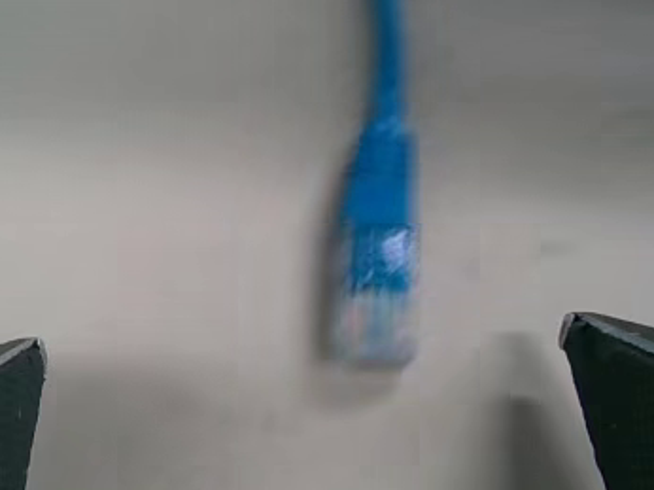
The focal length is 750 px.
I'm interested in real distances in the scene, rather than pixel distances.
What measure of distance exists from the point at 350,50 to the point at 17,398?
0.08 m

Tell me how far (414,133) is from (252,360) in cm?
4.6

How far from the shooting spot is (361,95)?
12.7cm

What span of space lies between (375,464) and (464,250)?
0.04 meters

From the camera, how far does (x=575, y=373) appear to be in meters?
0.10

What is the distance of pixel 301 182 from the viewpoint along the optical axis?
0.12 meters

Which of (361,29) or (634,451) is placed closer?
(634,451)

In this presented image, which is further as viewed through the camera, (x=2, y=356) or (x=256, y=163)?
(x=256, y=163)

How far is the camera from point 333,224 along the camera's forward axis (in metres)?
0.12

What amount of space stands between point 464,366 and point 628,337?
0.082 feet

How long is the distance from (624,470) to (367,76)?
73 millimetres

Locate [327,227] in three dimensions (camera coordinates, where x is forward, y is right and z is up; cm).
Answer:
(11.6, 0.0, 0.2)

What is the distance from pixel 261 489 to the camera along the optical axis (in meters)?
0.10

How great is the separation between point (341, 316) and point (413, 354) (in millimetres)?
12

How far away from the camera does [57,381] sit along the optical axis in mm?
100

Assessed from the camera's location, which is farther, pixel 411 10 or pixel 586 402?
pixel 411 10

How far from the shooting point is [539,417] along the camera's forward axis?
106mm

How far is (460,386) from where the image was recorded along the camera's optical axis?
0.351 ft

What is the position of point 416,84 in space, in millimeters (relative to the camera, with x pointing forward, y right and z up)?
(128, 14, 26)

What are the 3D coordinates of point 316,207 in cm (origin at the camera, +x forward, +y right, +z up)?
(11.7, -0.2, 0.6)

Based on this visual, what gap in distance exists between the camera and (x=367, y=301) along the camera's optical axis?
10.8 cm
